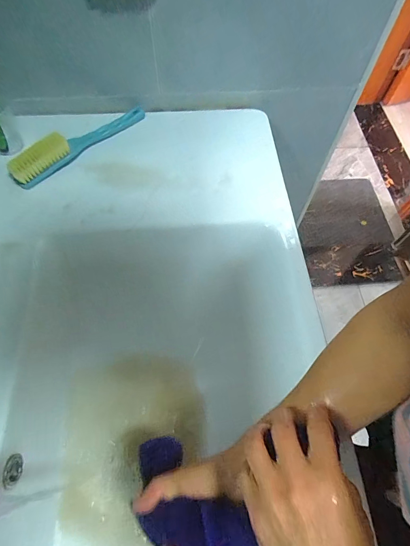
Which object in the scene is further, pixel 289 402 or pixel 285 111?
pixel 285 111

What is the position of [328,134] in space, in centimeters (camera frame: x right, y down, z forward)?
(24.7, -27.5, 62.4)

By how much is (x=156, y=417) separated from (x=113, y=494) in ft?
0.339

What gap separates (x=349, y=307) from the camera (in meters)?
1.251

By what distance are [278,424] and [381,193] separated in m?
1.552

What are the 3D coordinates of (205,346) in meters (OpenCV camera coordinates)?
(0.000, 0.112, 0.482)

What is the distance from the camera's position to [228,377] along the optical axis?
47.1cm

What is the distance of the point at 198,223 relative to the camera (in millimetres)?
447

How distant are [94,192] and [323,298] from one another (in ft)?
3.512

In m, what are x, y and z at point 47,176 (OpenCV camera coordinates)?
(-0.229, -0.140, 0.458)

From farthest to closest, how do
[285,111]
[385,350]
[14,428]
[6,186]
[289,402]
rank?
[285,111]
[6,186]
[14,428]
[289,402]
[385,350]

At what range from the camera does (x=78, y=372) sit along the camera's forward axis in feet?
1.514

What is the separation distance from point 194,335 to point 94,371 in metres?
0.155

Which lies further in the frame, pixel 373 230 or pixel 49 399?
pixel 373 230

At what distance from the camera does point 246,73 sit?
20.47 inches

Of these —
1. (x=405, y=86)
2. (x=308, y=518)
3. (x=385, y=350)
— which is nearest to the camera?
(x=308, y=518)

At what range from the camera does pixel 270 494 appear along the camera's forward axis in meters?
0.223

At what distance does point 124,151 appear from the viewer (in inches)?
19.73

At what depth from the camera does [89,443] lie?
44.0 cm

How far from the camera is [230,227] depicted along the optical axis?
1.488 feet

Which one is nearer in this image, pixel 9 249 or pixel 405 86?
pixel 9 249

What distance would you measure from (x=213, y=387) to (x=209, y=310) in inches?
4.48

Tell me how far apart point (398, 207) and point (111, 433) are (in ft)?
5.122
